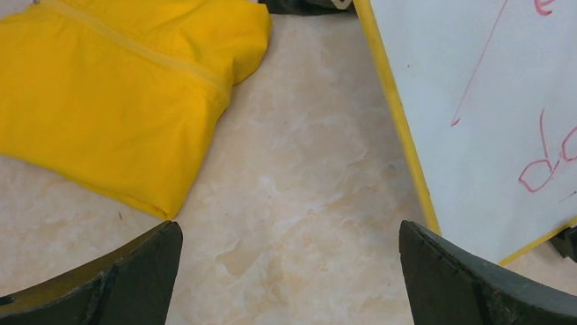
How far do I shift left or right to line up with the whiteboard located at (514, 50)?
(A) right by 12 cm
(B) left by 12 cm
(A)
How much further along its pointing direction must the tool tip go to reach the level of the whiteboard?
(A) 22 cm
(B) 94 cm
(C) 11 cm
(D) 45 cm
(C)
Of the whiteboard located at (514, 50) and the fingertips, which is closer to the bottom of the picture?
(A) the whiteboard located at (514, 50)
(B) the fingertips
(B)
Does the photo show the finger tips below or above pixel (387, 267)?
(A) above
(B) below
(A)
